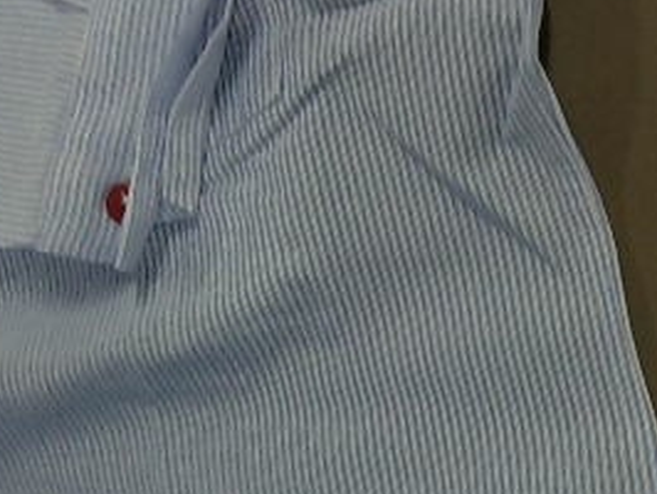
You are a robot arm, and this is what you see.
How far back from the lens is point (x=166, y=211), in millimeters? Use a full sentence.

In camera coordinates, point (x=166, y=211) has a depth of 348 millimeters.

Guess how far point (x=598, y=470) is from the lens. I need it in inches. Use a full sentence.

Point (x=598, y=470) lies at roughly 11.9 inches from the camera.

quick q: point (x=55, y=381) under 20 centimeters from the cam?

no

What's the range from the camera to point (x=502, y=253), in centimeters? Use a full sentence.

In this image, the depth of point (x=502, y=253) is roughly 30.9 centimeters.

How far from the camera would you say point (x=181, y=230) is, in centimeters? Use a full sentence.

Point (x=181, y=230) lies at roughly 34.6 centimeters from the camera.

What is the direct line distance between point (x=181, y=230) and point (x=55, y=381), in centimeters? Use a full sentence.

The estimated distance from point (x=55, y=381) to point (x=181, y=230) is 6.5 centimeters.

